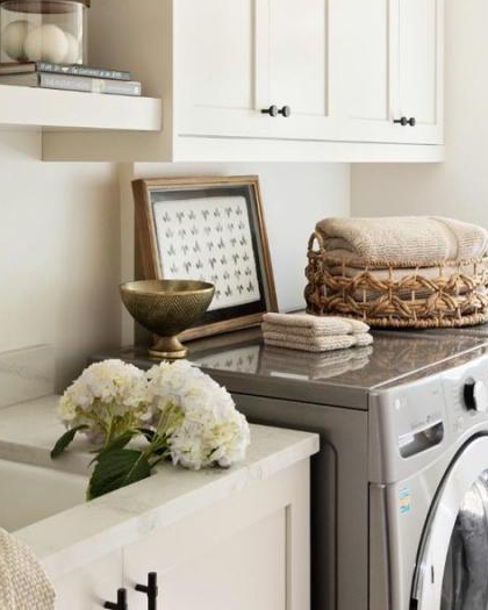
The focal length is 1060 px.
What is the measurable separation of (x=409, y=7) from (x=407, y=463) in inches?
58.9

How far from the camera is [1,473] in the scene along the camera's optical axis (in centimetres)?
182

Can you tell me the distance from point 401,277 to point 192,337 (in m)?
0.51

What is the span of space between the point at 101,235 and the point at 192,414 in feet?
2.57

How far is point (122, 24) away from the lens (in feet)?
6.50

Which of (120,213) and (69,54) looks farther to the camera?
(120,213)

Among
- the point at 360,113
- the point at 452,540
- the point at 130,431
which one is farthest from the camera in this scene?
the point at 360,113

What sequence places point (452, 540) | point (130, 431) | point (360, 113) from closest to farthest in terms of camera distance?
point (130, 431) < point (452, 540) < point (360, 113)

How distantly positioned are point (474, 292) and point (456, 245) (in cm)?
12

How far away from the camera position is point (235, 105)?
6.99ft

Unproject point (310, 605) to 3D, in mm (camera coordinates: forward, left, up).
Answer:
(1952, -117, -527)

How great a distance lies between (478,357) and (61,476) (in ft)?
2.98

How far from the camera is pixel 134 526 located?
1.46 meters

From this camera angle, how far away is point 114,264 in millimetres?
2359

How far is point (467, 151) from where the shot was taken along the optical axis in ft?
10.3

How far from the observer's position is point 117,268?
2.37 meters

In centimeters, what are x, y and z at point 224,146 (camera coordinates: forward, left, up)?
(211, 4, 32)

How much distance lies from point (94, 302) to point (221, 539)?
795mm

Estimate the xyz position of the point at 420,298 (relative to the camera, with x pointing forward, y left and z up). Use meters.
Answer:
(2.46, -0.40, 0.02)

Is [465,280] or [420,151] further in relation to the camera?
[420,151]

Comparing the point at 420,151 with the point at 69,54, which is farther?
the point at 420,151

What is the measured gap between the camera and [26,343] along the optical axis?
216 cm

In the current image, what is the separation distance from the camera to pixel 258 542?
1767 mm
